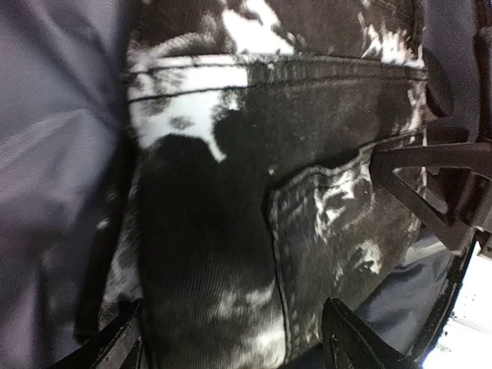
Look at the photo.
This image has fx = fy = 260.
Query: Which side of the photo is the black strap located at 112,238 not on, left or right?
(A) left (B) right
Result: B
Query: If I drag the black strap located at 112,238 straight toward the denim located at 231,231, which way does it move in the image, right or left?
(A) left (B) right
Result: B
